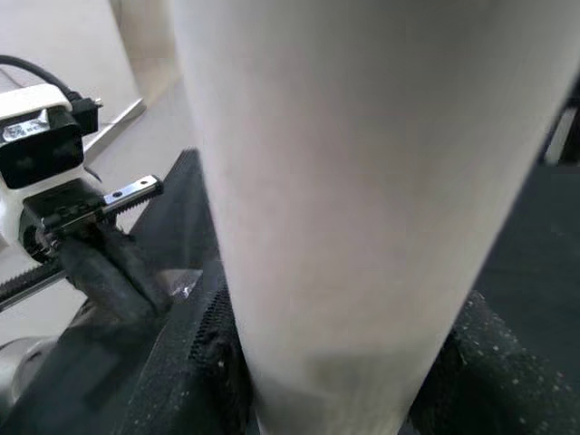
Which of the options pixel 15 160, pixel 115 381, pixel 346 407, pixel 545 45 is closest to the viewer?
pixel 545 45

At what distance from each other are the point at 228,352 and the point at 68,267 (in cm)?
18.6

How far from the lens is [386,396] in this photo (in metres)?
0.062

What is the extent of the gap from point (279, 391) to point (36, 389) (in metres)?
0.303

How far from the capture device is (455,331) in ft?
0.204

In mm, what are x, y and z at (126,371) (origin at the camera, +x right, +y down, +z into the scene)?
(-126, 119, 278)

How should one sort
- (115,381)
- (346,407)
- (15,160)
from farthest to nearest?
(115,381) > (15,160) > (346,407)

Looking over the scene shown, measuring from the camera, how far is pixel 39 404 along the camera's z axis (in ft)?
0.881

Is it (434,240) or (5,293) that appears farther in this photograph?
(5,293)

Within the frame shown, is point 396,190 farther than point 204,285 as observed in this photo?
No

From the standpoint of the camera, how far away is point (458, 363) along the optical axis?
0.059m

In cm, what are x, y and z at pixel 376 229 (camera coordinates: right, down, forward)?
(1.1, 0.2, 4.7)

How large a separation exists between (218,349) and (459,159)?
46 millimetres

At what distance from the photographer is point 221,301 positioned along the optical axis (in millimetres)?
69

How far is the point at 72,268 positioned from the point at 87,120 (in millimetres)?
86

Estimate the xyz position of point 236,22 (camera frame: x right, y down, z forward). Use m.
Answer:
(-0.006, -0.020, 0.037)

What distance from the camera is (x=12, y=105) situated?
0.191 m

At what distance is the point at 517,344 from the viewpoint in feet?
0.201

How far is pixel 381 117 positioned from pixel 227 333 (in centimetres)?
4.4

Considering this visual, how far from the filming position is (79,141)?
21.4cm

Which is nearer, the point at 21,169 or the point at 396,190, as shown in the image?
the point at 396,190

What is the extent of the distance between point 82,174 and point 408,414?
23.1 cm

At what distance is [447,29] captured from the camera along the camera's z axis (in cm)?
3.4
